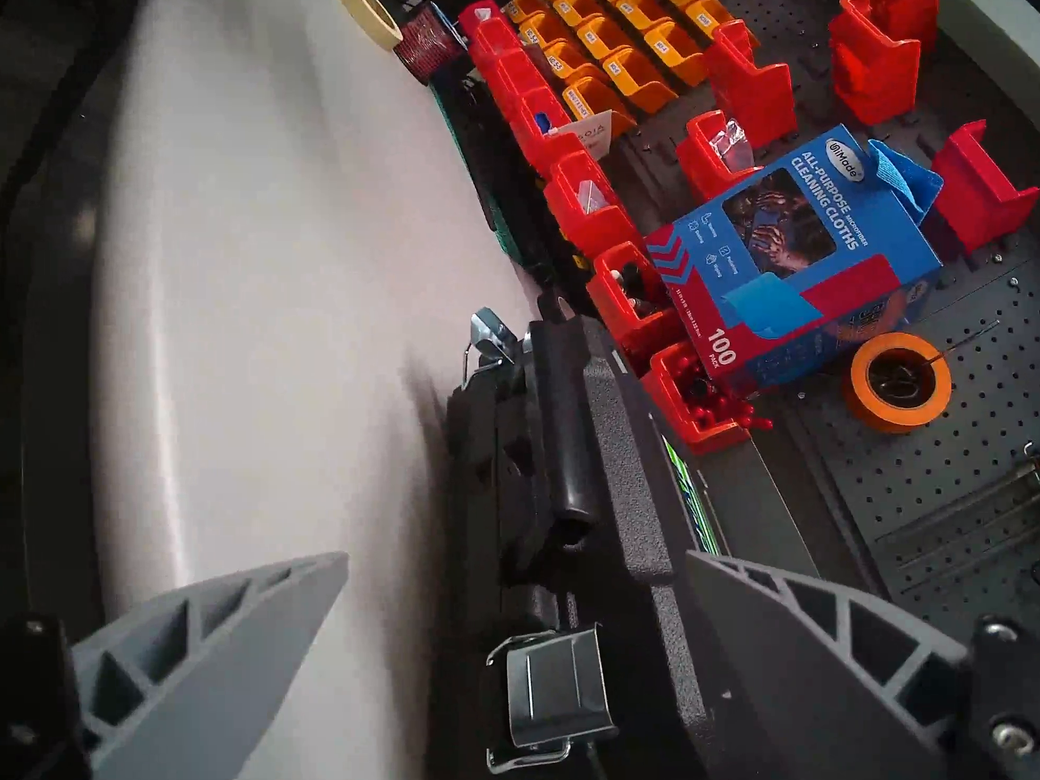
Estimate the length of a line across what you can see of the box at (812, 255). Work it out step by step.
Actual size ≈ 23.6 cm
Edge pixels: (684, 325), (904, 207)
Size in pixels = √((904 − 684)² + (325 − 207)²) = 250 px
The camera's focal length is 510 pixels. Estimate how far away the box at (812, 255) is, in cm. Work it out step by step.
Depth = focal length × actual size ÷ size in pixels = 510 × 23.6 ÷ 250 = 48.1 cm
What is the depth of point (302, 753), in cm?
15.0
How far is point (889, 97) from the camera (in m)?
0.556
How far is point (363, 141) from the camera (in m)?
0.436
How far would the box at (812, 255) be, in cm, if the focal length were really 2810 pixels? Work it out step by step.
Depth = focal length × actual size ÷ size in pixels = 2810 × 23.6 ÷ 250 = 265.3 cm
